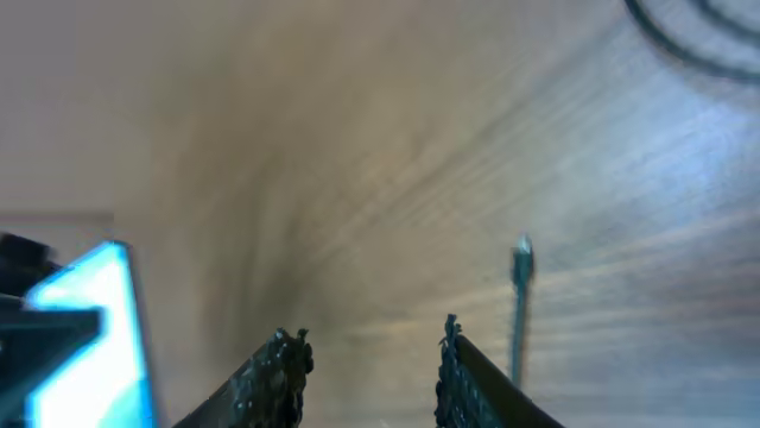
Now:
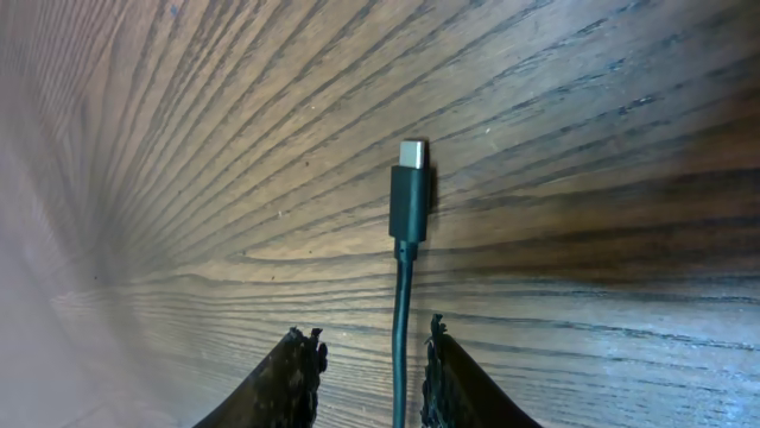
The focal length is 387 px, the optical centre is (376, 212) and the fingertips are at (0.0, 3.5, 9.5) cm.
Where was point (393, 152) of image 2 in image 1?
[514, 245]
